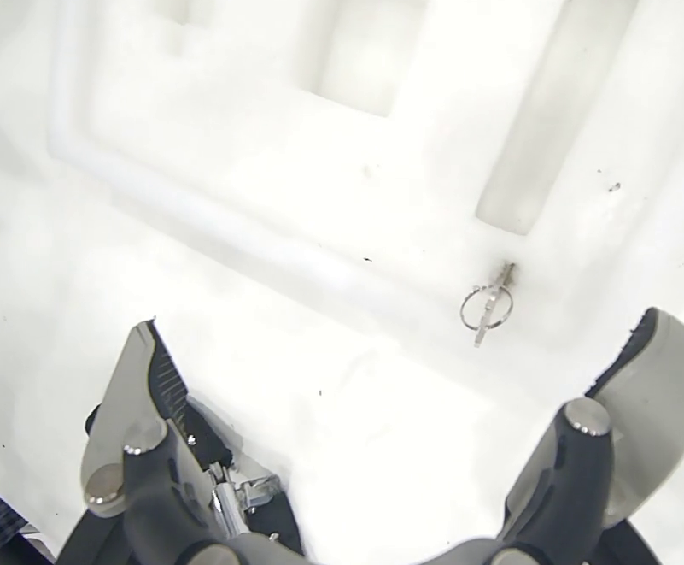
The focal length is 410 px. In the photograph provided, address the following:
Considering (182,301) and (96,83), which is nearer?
(96,83)

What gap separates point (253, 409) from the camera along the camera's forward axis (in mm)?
278

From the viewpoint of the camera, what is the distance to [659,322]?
8.6 cm

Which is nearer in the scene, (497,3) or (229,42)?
(497,3)

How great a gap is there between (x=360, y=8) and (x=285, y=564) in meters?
0.192

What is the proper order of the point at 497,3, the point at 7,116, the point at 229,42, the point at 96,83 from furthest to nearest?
the point at 7,116 → the point at 96,83 → the point at 229,42 → the point at 497,3

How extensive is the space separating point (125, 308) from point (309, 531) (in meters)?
0.206

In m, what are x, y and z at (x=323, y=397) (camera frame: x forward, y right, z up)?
(0.254, -0.013, -0.071)

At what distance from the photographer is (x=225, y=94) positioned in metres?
0.203

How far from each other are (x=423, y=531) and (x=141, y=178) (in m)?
0.262

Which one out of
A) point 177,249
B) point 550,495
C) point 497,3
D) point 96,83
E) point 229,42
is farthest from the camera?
point 177,249

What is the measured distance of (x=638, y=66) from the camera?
0.430ft

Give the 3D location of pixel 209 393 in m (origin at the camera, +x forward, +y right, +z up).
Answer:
(0.290, -0.093, -0.078)

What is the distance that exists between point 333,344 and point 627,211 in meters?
0.165

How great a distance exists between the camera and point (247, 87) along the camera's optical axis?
0.198 m

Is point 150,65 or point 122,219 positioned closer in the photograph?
point 150,65

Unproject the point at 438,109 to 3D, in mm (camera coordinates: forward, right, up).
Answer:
(166, 38, 70)

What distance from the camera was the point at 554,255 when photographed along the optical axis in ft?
0.510

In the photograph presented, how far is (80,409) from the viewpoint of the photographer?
356mm

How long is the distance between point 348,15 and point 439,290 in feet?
0.399

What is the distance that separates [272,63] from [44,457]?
422mm

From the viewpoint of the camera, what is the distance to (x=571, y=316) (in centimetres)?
15.4

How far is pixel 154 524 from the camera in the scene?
0.072 meters
